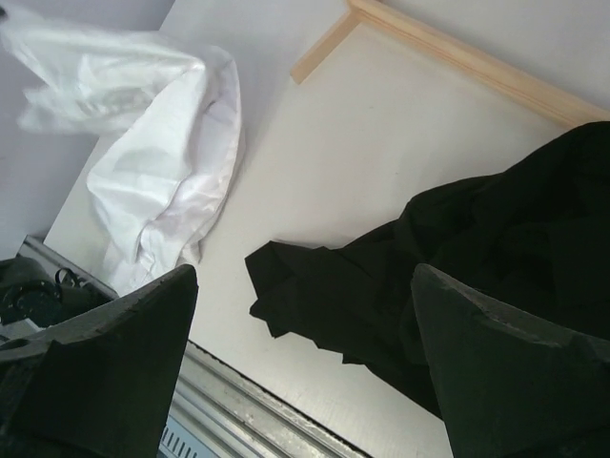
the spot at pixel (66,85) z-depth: 55cm
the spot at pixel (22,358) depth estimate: 6cm
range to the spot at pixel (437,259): 34cm
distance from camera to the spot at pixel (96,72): 53cm
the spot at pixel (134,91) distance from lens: 55cm
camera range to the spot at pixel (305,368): 42cm
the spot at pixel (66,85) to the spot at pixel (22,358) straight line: 62cm
